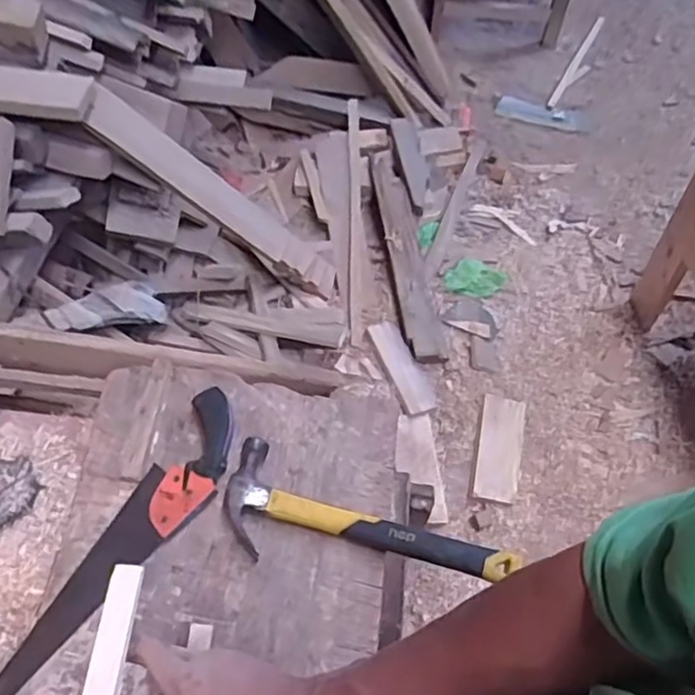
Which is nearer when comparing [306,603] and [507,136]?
[306,603]

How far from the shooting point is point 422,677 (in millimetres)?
416

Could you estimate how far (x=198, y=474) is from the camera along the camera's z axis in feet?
2.39

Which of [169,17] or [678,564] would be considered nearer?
[678,564]

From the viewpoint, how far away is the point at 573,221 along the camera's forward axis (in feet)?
6.94

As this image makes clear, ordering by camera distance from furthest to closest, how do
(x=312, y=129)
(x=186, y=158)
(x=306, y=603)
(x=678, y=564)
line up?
(x=312, y=129) → (x=186, y=158) → (x=306, y=603) → (x=678, y=564)

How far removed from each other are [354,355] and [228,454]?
0.84 metres

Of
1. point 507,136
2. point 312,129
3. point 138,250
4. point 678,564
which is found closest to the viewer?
point 678,564

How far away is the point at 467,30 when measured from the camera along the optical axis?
2.44 m

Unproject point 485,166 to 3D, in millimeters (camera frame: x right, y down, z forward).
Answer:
(439, -564, 2171)

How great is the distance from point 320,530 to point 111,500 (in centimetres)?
24.0

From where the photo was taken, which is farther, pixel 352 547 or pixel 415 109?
pixel 415 109

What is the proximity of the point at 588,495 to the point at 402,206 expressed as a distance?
2.996ft

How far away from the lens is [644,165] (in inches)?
89.31

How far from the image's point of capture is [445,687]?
0.41 meters

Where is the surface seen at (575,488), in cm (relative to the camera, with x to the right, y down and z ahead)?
(54.9, 34.2, 154.6)

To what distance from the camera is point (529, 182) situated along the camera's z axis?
7.199 ft

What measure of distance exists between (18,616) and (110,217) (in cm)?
103.9

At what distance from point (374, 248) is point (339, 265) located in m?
0.14

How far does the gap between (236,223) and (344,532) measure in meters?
0.92

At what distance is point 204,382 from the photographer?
821mm

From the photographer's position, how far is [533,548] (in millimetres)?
1467

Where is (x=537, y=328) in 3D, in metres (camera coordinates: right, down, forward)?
(0.514, -0.045, 1.792)
